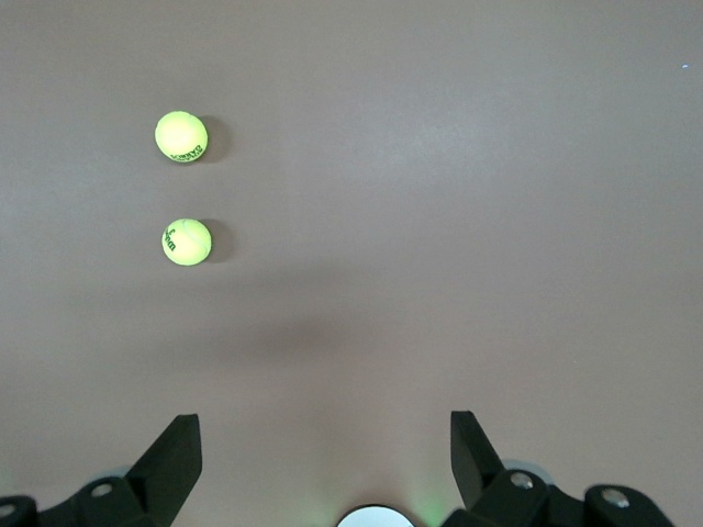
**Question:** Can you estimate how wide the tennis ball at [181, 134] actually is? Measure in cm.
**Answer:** 6.7 centimetres.

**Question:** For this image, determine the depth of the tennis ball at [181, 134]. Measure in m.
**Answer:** 0.566 metres.

